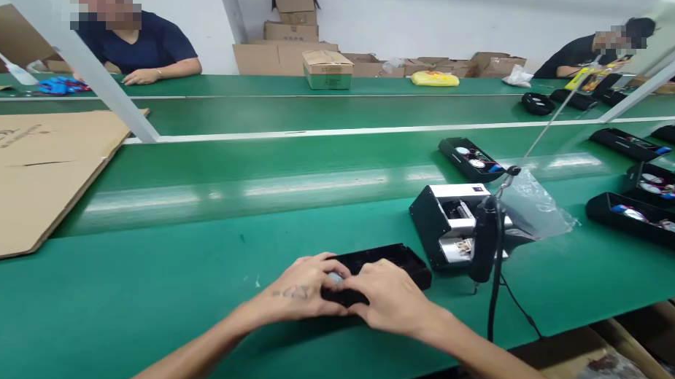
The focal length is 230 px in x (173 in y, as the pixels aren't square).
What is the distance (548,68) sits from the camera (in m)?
1.55

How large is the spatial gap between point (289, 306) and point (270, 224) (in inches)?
10.39

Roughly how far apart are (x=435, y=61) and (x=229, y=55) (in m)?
2.68

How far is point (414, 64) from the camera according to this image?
8.754 feet

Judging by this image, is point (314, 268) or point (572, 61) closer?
point (314, 268)

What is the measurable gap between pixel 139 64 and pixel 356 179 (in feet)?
4.79

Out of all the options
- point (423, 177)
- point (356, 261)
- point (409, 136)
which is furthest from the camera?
point (409, 136)

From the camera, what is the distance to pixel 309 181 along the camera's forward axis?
2.180ft

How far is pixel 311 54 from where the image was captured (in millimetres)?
1107

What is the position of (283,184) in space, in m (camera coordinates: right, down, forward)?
(-0.150, -0.024, 0.658)

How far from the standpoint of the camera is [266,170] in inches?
27.48

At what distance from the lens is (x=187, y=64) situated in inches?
45.49

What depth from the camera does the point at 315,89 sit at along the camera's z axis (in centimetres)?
113.1

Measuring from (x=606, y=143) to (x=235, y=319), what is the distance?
4.686ft

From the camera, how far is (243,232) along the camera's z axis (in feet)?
1.77

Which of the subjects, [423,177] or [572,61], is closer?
[423,177]

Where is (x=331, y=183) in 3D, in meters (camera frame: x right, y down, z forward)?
(-0.016, -0.026, 0.658)

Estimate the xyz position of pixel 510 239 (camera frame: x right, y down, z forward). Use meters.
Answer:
(0.392, 0.148, 0.517)

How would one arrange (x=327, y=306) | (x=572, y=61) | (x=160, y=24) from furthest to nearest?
(x=572, y=61) → (x=160, y=24) → (x=327, y=306)

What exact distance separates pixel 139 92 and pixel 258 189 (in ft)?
3.69

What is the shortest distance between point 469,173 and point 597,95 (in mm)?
1498

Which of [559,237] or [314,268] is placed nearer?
[314,268]

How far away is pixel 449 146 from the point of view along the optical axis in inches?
30.03
